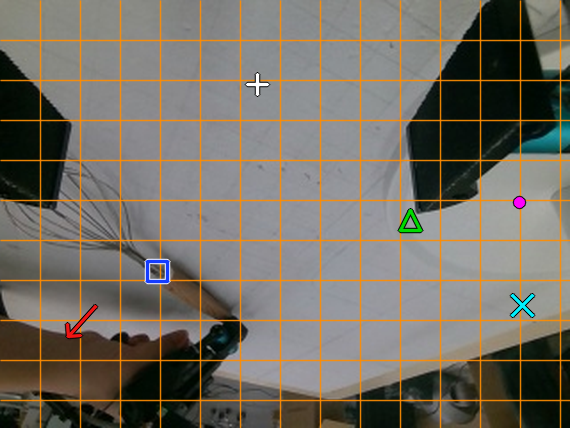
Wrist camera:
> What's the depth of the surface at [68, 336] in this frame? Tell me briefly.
Around 14.9 inches.
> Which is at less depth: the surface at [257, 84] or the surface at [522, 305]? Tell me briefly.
the surface at [257, 84]
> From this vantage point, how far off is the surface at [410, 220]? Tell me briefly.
Somewhere near 10.1 inches.
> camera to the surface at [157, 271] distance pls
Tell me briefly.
About 13.3 inches.
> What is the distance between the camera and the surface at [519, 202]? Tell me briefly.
It's roughly 9.0 inches from the lens.
